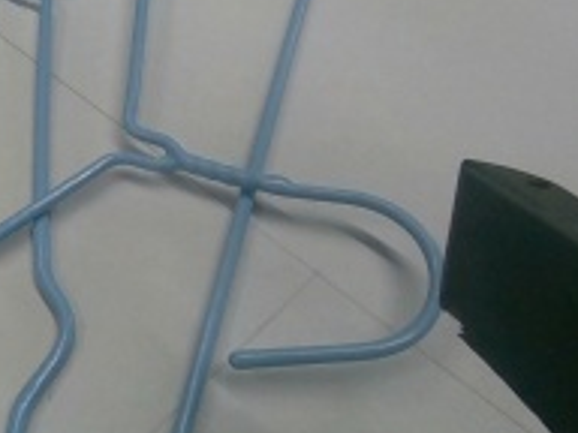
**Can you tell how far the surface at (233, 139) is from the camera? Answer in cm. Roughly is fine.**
In camera coordinates, the surface at (233, 139) has a depth of 21 cm.

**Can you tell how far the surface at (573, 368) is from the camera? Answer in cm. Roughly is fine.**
In camera coordinates, the surface at (573, 368) has a depth of 9 cm.

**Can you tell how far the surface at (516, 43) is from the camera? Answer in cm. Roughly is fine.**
In camera coordinates, the surface at (516, 43) has a depth of 25 cm.

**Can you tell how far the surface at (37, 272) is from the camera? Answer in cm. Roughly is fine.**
In camera coordinates, the surface at (37, 272) has a depth of 17 cm.

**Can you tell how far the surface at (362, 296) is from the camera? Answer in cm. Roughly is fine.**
In camera coordinates, the surface at (362, 296) has a depth of 18 cm.

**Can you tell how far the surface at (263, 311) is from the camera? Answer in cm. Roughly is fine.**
In camera coordinates, the surface at (263, 311) has a depth of 18 cm.

